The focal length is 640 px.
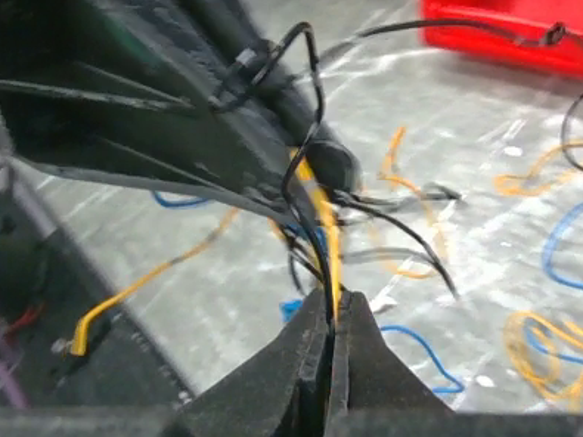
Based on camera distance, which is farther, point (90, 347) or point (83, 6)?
point (90, 347)

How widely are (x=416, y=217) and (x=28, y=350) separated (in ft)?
1.076

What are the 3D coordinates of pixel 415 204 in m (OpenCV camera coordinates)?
(0.081, -0.009, 0.412)

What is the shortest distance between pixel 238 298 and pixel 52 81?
31.3cm

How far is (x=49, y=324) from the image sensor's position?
0.526 meters

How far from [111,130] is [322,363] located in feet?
0.322

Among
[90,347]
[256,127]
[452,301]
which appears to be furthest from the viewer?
[90,347]

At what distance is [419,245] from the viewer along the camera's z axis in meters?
0.401

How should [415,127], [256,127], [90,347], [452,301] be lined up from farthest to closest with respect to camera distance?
1. [90,347]
2. [415,127]
3. [452,301]
4. [256,127]

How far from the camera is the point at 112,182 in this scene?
16.6cm

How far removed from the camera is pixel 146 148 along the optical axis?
0.166m

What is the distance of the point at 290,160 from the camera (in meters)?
0.145

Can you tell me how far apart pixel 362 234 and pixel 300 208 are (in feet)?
0.905

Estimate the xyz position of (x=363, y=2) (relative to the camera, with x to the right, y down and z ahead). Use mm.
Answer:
(56, -165, 487)

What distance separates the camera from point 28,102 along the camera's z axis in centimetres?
16.3

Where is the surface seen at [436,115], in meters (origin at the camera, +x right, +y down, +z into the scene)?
(0.098, -0.069, 0.426)

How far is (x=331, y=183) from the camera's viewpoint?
0.153m

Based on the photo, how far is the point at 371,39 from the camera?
1.552ft

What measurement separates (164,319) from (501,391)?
0.250 meters

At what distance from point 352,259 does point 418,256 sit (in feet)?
0.151

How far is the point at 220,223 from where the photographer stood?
19.16 inches

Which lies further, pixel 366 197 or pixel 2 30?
pixel 366 197
